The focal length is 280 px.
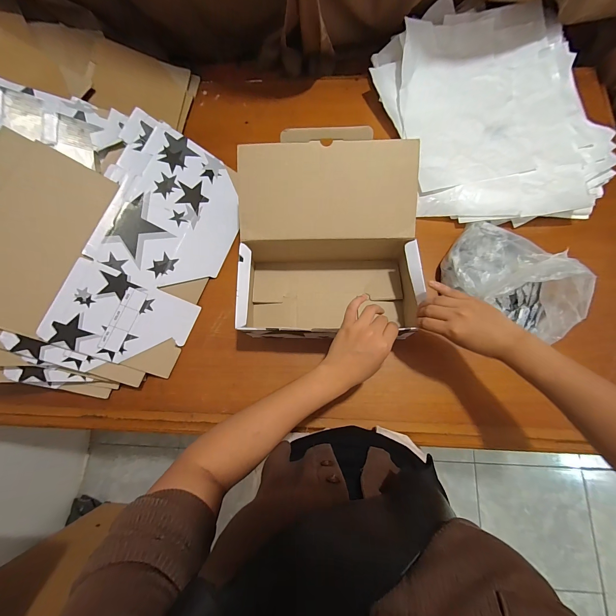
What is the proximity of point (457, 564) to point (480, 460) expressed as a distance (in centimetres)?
115.8

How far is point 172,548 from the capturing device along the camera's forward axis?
0.210m

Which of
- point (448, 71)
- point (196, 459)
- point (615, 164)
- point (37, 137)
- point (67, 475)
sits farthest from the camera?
point (67, 475)

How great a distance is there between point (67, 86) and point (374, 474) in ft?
2.803

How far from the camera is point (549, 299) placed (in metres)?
0.459

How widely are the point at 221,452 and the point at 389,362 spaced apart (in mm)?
304

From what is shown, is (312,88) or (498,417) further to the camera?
(312,88)

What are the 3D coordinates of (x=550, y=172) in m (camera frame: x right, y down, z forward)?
(0.447, -0.251, 0.524)

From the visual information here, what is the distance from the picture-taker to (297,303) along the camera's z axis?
0.532 metres

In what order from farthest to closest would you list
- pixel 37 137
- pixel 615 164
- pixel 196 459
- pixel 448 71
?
pixel 448 71 → pixel 615 164 → pixel 37 137 → pixel 196 459

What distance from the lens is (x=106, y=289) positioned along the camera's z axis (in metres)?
0.471

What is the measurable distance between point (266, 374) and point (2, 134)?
0.543 m

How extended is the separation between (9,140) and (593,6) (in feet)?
3.399

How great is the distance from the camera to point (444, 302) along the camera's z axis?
38.5 cm

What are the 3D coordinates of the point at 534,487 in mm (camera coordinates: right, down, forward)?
(847, 668, 1059)

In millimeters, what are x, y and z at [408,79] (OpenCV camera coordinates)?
(205, -466, 578)

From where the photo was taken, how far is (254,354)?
0.521 meters

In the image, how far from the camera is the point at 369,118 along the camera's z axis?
612mm

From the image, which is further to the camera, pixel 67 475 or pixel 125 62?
pixel 67 475

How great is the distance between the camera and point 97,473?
114.4cm

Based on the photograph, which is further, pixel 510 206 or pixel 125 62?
pixel 125 62

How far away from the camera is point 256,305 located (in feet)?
1.761

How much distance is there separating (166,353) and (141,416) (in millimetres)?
119
